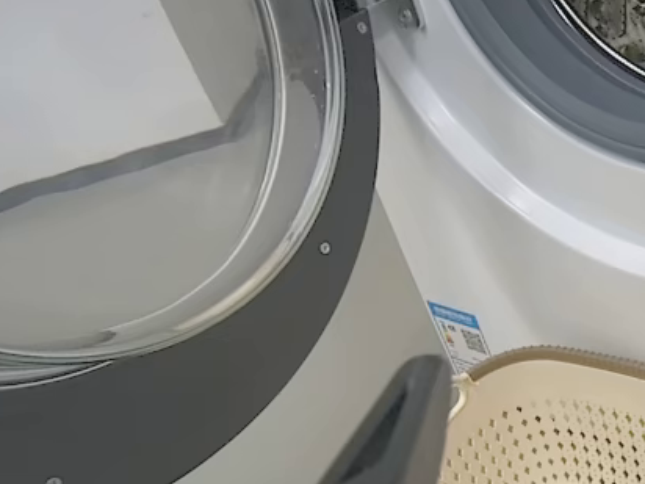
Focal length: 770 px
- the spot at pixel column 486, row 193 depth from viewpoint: 555 millimetres
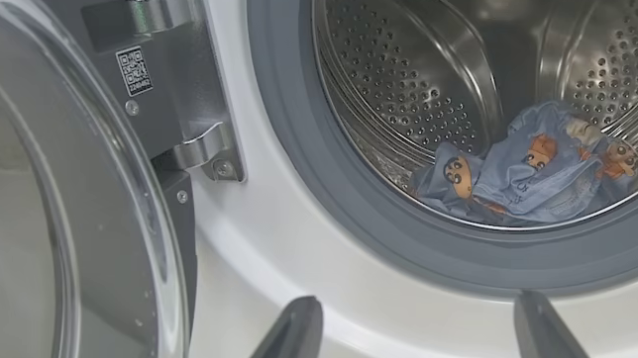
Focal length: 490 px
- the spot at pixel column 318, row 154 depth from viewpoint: 315 millimetres
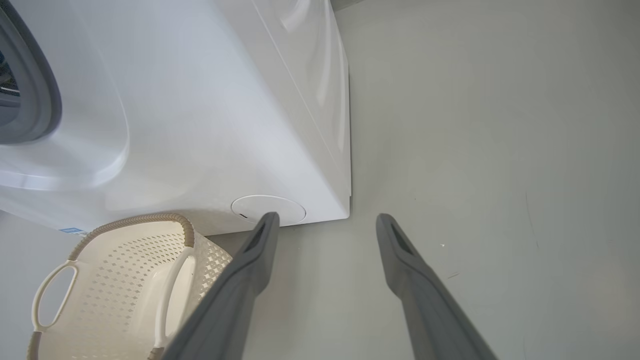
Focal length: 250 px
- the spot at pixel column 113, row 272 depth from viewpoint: 441 millimetres
